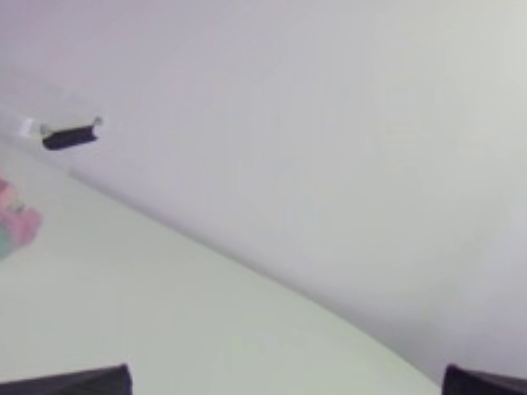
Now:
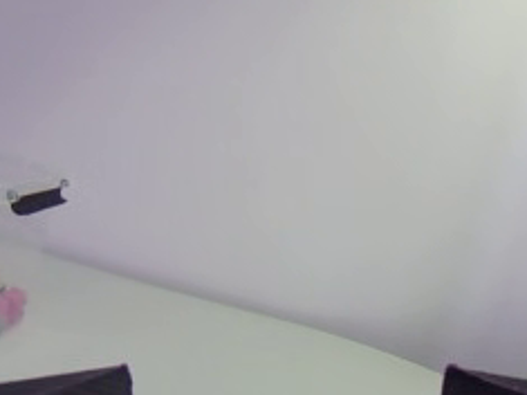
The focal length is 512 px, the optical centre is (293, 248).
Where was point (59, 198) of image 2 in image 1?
[90, 135]
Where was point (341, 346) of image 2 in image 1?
[332, 323]
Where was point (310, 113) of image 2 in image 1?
[351, 92]
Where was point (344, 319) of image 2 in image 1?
[341, 296]
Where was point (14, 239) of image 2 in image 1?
[40, 157]
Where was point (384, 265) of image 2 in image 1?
[391, 254]
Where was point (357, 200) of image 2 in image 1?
[379, 186]
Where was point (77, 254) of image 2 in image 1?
[98, 182]
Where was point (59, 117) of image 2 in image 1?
[106, 47]
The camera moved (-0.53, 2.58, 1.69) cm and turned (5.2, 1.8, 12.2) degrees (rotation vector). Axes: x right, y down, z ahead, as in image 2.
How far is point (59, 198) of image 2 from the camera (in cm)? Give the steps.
Match in image 1: (90, 135)
Lens distortion: too large to triangulate
Estimated depth ≈ 47.2 cm
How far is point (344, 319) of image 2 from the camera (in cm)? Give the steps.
Match in image 1: (341, 296)
Lens distortion: small
With the camera's turn undone = (341, 296) rotated by (-5.2, -1.8, -12.2) degrees = (339, 333)
Parallax in y = 333 - 319 = 14 px
Pixels from centre = 333 - 248 = 85 px
Depth = (focal length × move down - pixels from centre × move ahead) / parallax = (512 × 2.58 - 85 × 1.69) / 14 = (1320.96 - 143.65) / 14 = 1177.31 / 14 = 84.1 cm
